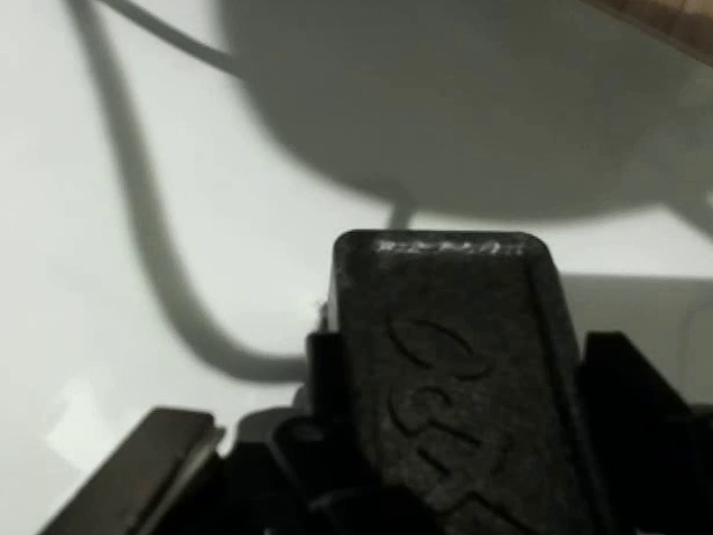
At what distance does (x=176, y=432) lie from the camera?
11.8 cm

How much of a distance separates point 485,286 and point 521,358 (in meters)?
0.018

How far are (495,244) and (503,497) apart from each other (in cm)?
5.6

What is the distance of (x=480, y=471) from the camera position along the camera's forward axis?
0.151 meters

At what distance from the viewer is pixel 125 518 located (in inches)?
3.93

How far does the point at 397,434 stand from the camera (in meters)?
0.153

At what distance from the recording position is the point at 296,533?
4.53 inches

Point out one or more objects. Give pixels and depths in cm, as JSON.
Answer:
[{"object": "dark grey oblong duster", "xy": [464, 407], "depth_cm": 15.9}]

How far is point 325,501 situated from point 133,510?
0.077 feet

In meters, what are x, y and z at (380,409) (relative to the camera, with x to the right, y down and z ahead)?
(0.004, 0.026, 0.156)

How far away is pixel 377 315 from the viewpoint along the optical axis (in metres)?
0.169

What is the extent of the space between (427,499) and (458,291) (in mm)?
46

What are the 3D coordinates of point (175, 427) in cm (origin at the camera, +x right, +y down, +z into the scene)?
(-2.6, 2.3, 11.8)

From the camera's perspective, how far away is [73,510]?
10.1 cm

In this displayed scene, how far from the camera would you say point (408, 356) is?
164mm
